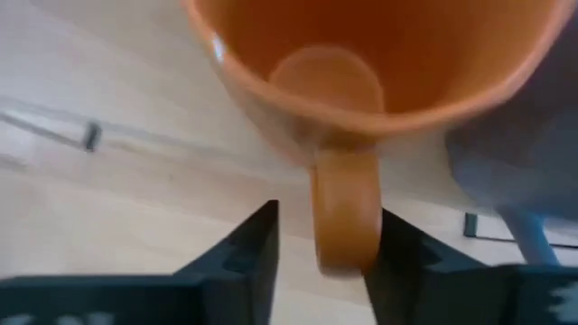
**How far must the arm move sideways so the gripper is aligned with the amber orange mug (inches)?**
0.6 in to the right

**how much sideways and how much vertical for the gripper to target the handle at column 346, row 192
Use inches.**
0.1 in to the right and 1.0 in up

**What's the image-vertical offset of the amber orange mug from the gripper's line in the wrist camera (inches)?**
1.9 in up

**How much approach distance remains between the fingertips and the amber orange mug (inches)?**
1.5 in

